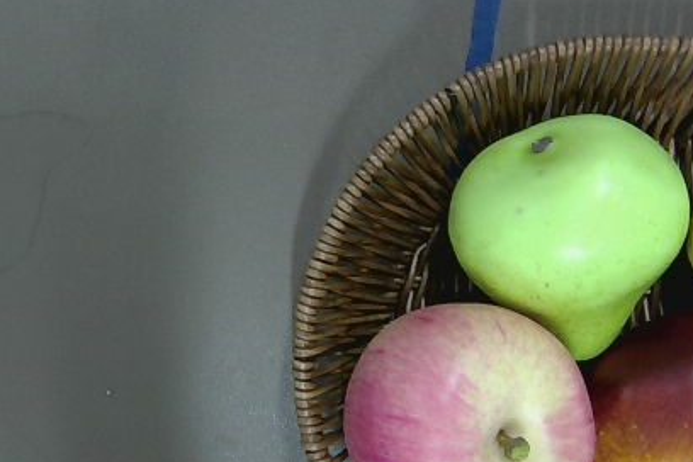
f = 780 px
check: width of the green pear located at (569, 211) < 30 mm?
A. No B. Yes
A
